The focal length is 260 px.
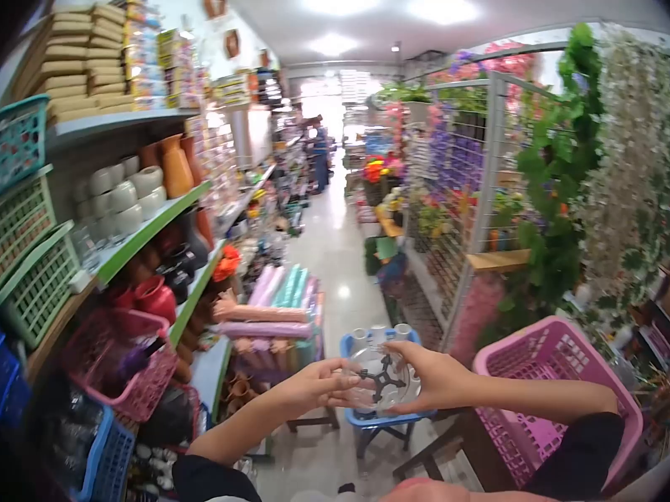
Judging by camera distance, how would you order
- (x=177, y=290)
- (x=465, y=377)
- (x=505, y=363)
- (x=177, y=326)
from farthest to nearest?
(x=177, y=290), (x=177, y=326), (x=505, y=363), (x=465, y=377)

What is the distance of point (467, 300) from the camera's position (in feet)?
2.872

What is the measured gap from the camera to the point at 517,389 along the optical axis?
21.5cm

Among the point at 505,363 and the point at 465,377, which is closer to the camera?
the point at 465,377

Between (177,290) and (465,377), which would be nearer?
(465,377)

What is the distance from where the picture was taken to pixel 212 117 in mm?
1347

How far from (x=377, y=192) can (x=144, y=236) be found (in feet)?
6.388

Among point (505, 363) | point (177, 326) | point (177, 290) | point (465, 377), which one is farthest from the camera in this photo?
point (177, 290)

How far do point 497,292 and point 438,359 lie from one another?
699 mm

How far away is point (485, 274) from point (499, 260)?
0.386 ft

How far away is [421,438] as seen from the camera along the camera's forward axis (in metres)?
1.234

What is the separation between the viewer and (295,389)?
27.9 centimetres

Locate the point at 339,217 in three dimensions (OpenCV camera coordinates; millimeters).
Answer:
(67, -564, 4259)

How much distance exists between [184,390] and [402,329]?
854 millimetres

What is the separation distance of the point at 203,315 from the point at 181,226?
65.0cm

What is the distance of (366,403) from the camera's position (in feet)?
0.967

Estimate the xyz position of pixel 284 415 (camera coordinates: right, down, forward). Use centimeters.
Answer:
(-6.7, 20.9, 27.3)

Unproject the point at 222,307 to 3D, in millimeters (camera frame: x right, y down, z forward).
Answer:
(-354, 178, 737)

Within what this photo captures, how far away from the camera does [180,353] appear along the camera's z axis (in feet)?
3.062

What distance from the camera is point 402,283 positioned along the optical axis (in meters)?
1.866

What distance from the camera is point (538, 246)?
0.599 meters

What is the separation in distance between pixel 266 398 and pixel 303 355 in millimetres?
522
